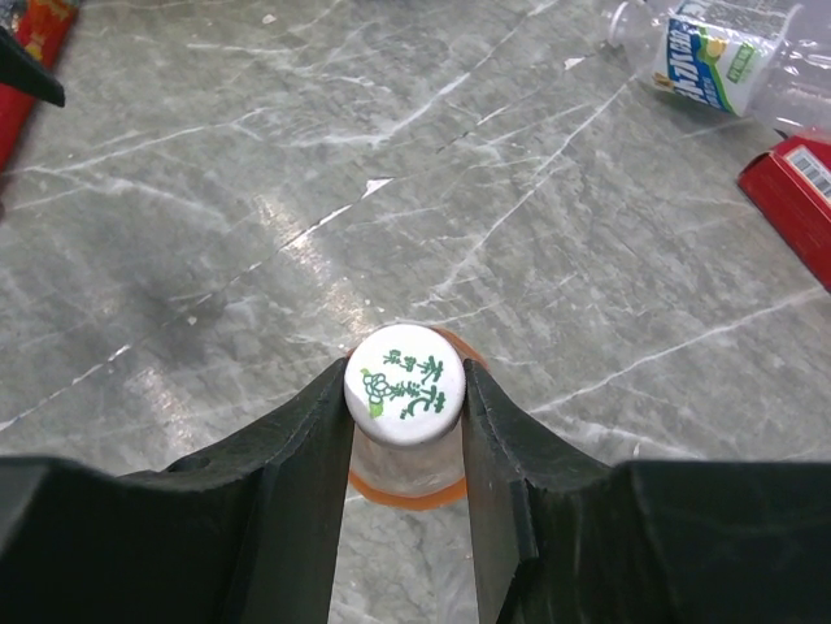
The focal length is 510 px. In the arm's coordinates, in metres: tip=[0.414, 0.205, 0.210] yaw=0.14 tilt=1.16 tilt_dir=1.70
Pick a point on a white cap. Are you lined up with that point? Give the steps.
White cap: at (405, 373)
Where the gripper would land if lowered straight down: (406, 372)
Gap right in the image ≈ 0.000 m
Gap up in the image ≈ -0.005 m
Image right, in the arm's axes = (cos(yaw), sin(yaw)) = (cos(0.14), sin(0.14)) = (0.990, 0.140)
Image up, in the arm's axes = (-sin(yaw), cos(yaw)) = (-0.140, 0.990)
Move = gap right × image right + gap up × image up = 0.000 × (0.990, 0.140) + (-0.005) × (-0.140, 0.990) = (0.001, -0.005) m
Goal = tip + move = (0.414, 0.205) + (0.001, -0.005) = (0.415, 0.200) m
Length of the move = √(0.001² + (-0.005)²) = 0.005 m
Lined up (within 0.02 m)? 0.005 < 0.02, so yes
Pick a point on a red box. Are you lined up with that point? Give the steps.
Red box: at (786, 181)
Where the gripper would land if lowered straight down: (406, 372)
Gap right in the image ≈ 0.264 m
Gap up in the image ≈ 0.164 m
Image right, in the arm's axes = (cos(yaw), sin(yaw)) = (cos(0.14), sin(0.14)) = (0.990, 0.140)
Image up, in the arm's axes = (-sin(yaw), cos(yaw)) = (-0.140, 0.990)
Move = gap right × image right + gap up × image up = 0.264 × (0.990, 0.140) + 0.164 × (-0.140, 0.990) = (0.238, 0.199) m
Goal = tip + move = (0.414, 0.205) + (0.238, 0.199) = (0.652, 0.404) m
Length of the move = √(0.238² + 0.199²) = 0.310 m
Lined up (within 0.02 m)? 0.310 ≥ 0.02, so no
